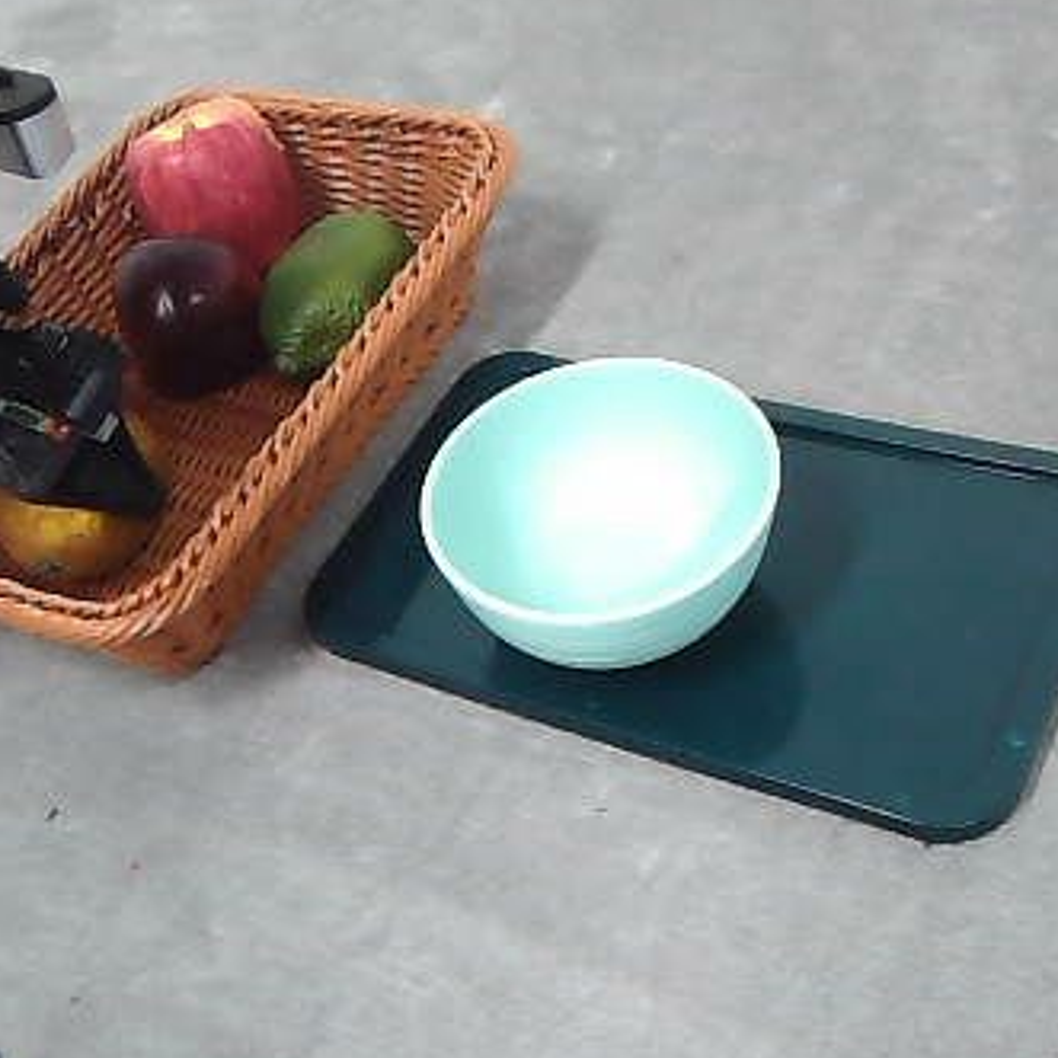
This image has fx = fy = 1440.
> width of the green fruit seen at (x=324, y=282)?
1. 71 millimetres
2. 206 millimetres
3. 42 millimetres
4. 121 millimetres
3. 42 millimetres
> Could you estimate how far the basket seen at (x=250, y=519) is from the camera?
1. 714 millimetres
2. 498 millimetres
2. 498 millimetres
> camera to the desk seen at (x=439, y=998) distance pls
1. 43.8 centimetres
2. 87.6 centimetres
1. 43.8 centimetres
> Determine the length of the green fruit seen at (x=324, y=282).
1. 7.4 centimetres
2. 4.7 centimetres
1. 7.4 centimetres
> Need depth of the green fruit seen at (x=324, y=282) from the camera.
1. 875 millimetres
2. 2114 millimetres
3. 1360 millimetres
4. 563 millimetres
4. 563 millimetres
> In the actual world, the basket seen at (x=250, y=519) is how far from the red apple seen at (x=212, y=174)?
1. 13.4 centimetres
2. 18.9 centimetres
2. 18.9 centimetres
